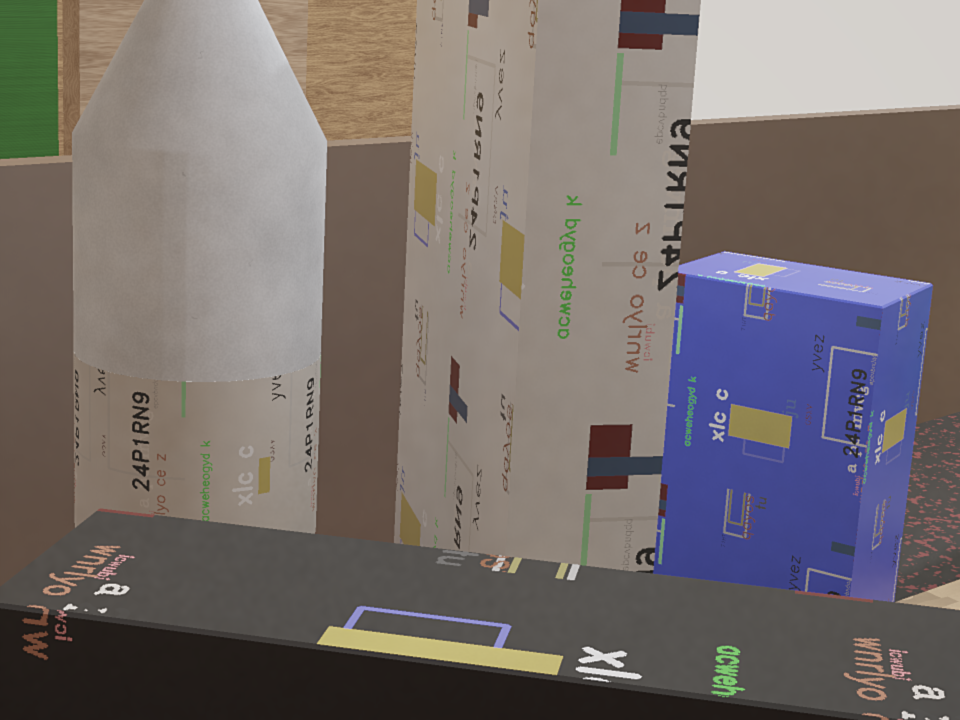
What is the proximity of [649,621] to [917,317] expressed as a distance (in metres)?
0.386

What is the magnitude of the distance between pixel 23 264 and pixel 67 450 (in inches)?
3.89

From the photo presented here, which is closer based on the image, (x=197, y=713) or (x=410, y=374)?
(x=197, y=713)

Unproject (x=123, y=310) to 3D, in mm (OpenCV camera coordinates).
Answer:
(-120, -17, 559)

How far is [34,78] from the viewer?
2.901m

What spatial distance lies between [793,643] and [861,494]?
1.137 feet

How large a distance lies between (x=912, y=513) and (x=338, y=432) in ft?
1.083

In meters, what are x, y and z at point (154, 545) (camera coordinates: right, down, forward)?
(-0.072, 0.041, 0.371)

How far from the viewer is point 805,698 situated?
1.024ft

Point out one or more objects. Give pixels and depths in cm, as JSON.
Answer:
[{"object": "box", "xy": [790, 425], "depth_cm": 68.2}]

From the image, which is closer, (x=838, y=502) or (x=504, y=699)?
(x=504, y=699)

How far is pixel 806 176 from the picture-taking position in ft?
3.985

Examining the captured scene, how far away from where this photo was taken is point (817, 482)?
2.233 ft

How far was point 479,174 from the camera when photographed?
0.605 m

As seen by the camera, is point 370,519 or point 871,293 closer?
point 871,293

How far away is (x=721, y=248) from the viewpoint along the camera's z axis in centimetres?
116.2

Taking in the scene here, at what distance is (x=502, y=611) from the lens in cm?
34.5

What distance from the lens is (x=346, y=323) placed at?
936 millimetres
